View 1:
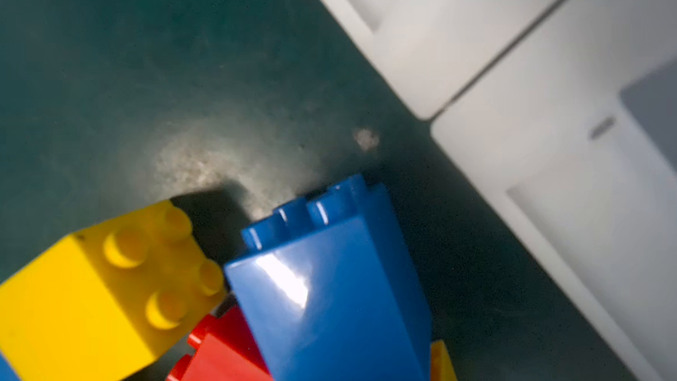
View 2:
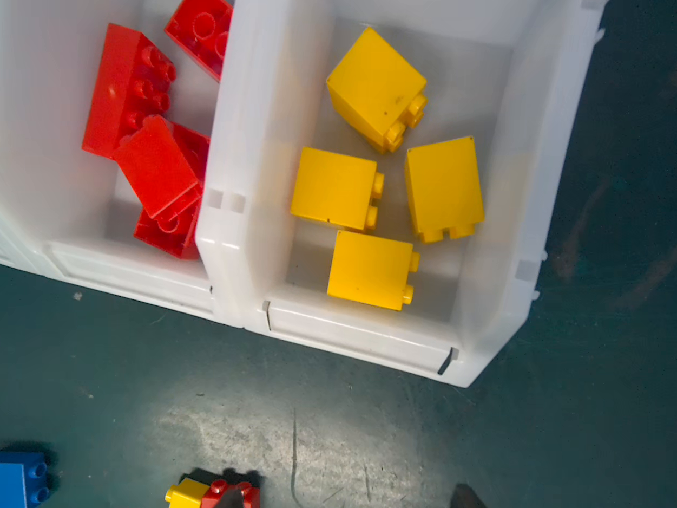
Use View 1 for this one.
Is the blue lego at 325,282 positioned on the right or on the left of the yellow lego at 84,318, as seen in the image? right
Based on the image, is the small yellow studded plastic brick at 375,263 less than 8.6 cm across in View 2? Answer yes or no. Yes
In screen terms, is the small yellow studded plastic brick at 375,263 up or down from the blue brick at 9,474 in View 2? up
